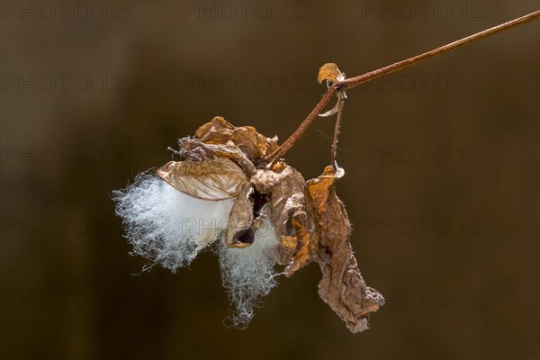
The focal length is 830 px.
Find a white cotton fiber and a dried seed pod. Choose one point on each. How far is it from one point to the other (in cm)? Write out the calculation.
White cotton fiber: at (168, 220), depth ≈ 26.4 cm
Dried seed pod: at (265, 220), depth ≈ 25.1 cm
Gap across the image ≈ 3.1 cm
Depth gap = 26.4 − 25.1 = 1.3 cm
Total distance = √(gap across the image² + depth gap²) = √(3.1² + 1.3²) = 3.4 cm
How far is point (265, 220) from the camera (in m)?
0.251
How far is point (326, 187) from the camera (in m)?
0.256
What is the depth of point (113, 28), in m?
0.356
